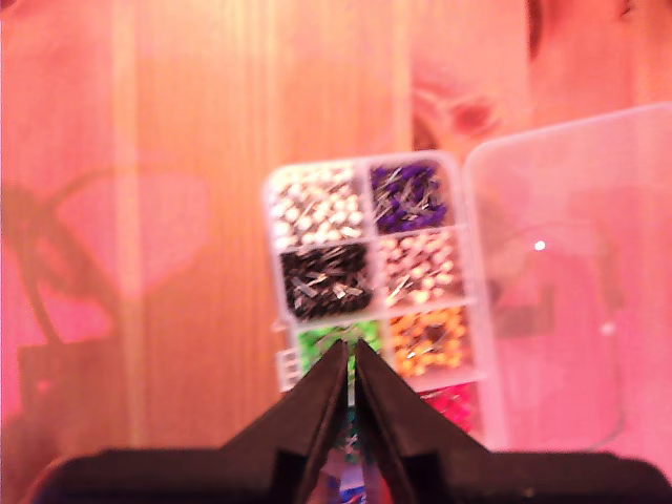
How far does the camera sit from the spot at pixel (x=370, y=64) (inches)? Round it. 7in
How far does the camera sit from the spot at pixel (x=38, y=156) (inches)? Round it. 6in
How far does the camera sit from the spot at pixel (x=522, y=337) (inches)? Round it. 7in
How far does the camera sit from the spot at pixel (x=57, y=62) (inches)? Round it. 6in
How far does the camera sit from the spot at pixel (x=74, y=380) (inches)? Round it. 6in
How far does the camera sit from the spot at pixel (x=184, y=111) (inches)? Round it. 6in
